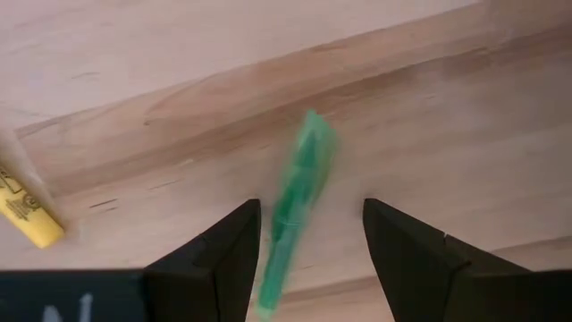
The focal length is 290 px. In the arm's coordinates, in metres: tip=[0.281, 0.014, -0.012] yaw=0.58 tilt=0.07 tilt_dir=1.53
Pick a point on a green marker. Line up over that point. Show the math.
Green marker: at (295, 206)
Going straight down, the gripper lands at: (314, 211)
Error right in the picture ≈ -0.008 m
Error up in the picture ≈ 0.003 m
Picture right, in the arm's axes = (cos(yaw), sin(yaw)) = (cos(0.58), sin(0.58)) = (0.836, 0.548)
Picture up, in the arm's axes = (-sin(yaw), cos(yaw)) = (-0.548, 0.836)
Move = error right * picture right + error up * picture up = -0.008 * (0.836, 0.548) + 0.003 * (-0.548, 0.836) = (-0.008, -0.002) m
Goal = tip + move = (0.281, 0.014) + (-0.008, -0.002) = (0.273, 0.012) m
Length of the move = sqrt((-0.008)^2 + (-0.002)^2) = 0.008 m
Lined up already (within 0.02 m)? 0.008 < 0.02, so yes
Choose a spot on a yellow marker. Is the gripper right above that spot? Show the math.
Yellow marker: at (27, 210)
Going straight down, the gripper lands at: (314, 211)
Error right in the picture ≈ -0.107 m
Error up in the picture ≈ 0.003 m
Picture right, in the arm's axes = (cos(yaw), sin(yaw)) = (cos(0.58), sin(0.58)) = (0.836, 0.548)
Picture up, in the arm's axes = (-sin(yaw), cos(yaw)) = (-0.548, 0.836)
Move = error right * picture right + error up * picture up = -0.107 * (0.836, 0.548) + 0.003 * (-0.548, 0.836) = (-0.091, -0.056) m
Goal = tip + move = (0.281, 0.014) + (-0.091, -0.056) = (0.190, -0.042) m
Length of the move = sqrt((-0.091)^2 + (-0.056)^2) = 0.107 m
Lined up (within 0.02 m)? 0.107 >= 0.02, so no
